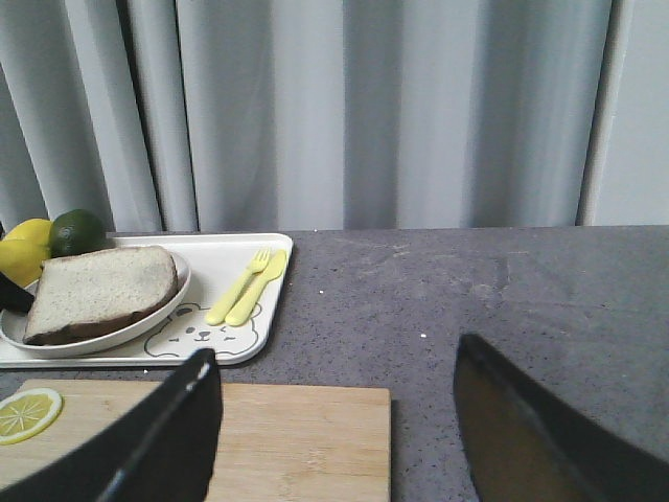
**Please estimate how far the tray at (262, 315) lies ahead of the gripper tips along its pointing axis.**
384 millimetres

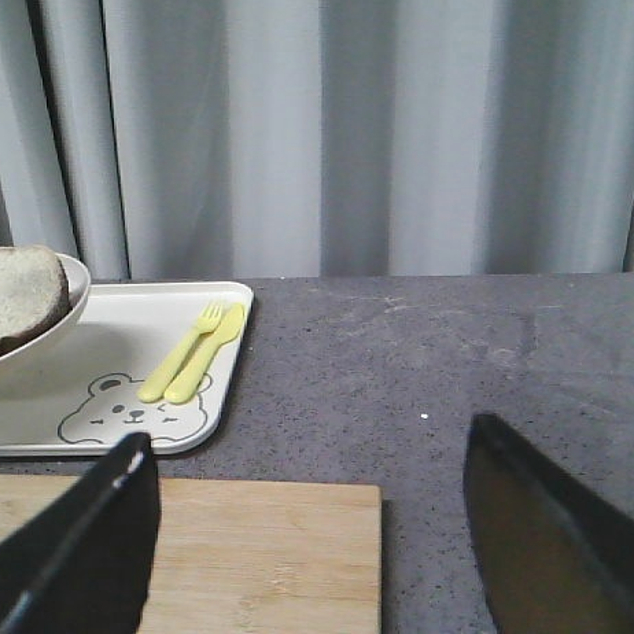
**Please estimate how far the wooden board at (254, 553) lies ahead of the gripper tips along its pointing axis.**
207 millimetres

